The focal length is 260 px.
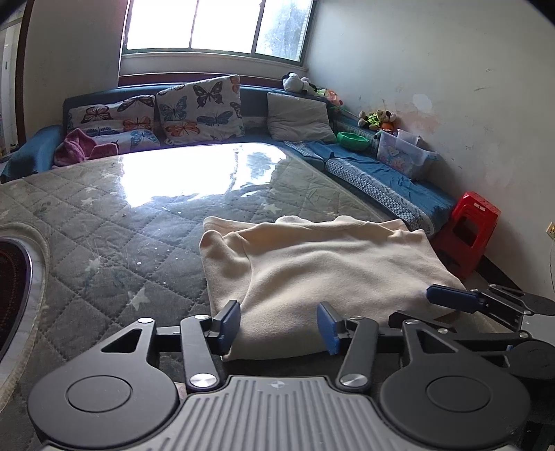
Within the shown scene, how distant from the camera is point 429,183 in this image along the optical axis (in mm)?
1698

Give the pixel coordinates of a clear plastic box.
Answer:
(404,154)

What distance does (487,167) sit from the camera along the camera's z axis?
1335 mm

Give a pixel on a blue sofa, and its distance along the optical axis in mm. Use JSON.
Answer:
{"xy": [381, 166], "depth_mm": 1726}

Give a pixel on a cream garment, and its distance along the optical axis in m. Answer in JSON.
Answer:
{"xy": [322, 267], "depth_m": 0.242}

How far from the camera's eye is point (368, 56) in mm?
1847

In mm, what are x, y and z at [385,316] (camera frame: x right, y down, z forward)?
(89, 60, 198)

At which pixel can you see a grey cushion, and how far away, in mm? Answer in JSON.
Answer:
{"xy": [298, 117], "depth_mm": 1930}

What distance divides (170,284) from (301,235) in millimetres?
145

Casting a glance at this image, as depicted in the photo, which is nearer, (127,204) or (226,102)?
(127,204)

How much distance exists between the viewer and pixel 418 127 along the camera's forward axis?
5.668 ft

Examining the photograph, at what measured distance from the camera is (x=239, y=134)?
5.675ft

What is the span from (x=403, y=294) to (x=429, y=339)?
0.520ft

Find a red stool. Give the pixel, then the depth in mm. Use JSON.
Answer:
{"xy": [468, 232], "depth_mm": 1373}

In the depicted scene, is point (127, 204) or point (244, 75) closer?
point (127, 204)

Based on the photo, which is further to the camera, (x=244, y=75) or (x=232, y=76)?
(x=244, y=75)

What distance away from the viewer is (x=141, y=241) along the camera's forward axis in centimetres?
25.0

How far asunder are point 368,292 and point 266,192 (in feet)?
0.742

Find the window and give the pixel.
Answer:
(215, 24)

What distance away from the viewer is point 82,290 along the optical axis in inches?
7.28

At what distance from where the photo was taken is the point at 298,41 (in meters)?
2.362

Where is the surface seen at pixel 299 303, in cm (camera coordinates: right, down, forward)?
(1.5, 4.4, 19.5)

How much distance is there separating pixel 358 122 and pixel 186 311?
2.243 meters
